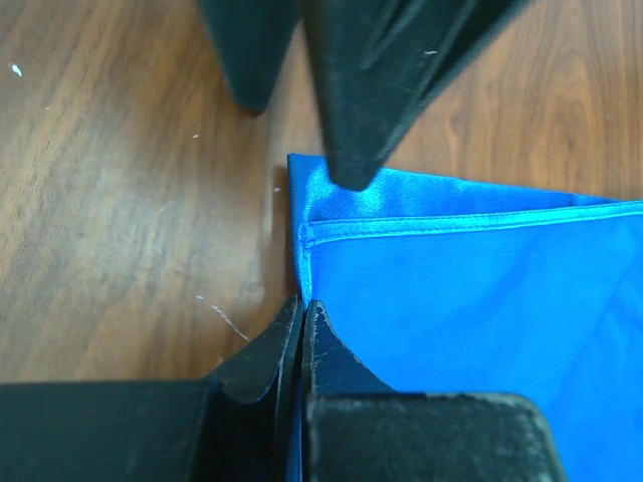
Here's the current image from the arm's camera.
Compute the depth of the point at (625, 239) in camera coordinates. 23.2 cm
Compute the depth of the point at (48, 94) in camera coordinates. 13.6 cm
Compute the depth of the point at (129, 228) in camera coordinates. 14.0 cm
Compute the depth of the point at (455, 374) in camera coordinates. 17.9 cm
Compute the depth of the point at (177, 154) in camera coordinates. 14.9 cm
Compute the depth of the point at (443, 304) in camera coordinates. 18.0 cm
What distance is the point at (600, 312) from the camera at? 21.8 cm
